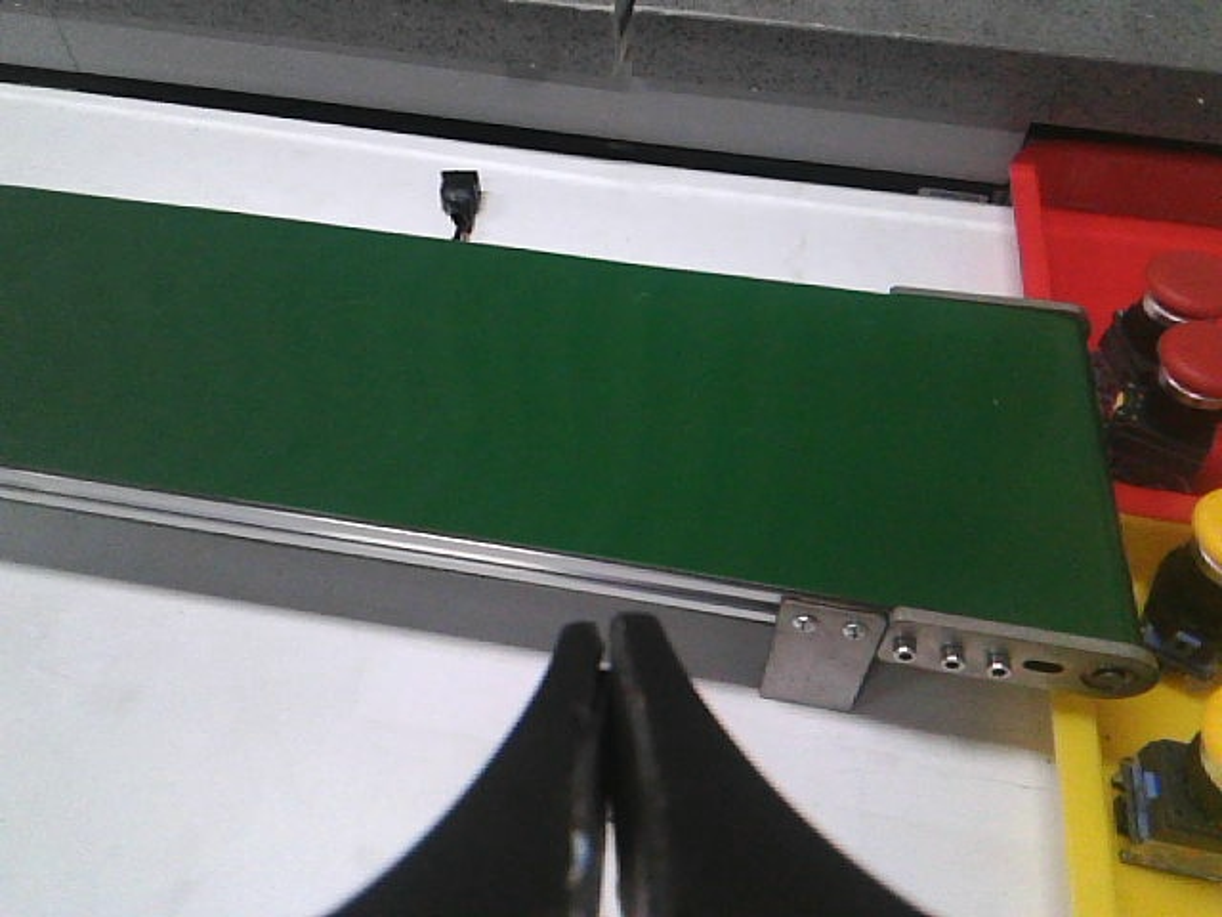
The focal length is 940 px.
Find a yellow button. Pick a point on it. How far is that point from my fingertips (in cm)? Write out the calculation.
Where the fingertips would meet: pixel (629, 694), depth ≈ 11.7 cm
Yellow button: pixel (1207, 516), depth ≈ 30.8 cm
Ahead = object depth - fingertip depth = 30.8 - 11.7 = 19.1 cm
Right of the fingertips ≈ 19.3 cm
Down from the fingertips ≈ -0.6 cm
Distance = sqrt(ahead^2 + right^2 + down^2) = sqrt(19.1^2 + 19.3^2 + (-0.6)^2) = 27.2 cm
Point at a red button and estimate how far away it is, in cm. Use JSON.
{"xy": [1180, 277], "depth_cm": 37.8}
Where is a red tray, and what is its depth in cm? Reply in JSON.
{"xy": [1100, 209], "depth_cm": 51.7}
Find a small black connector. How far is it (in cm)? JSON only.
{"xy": [461, 186], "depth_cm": 52.7}
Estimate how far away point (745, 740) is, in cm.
33.8
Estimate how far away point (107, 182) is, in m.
0.554
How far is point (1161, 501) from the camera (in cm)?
36.5
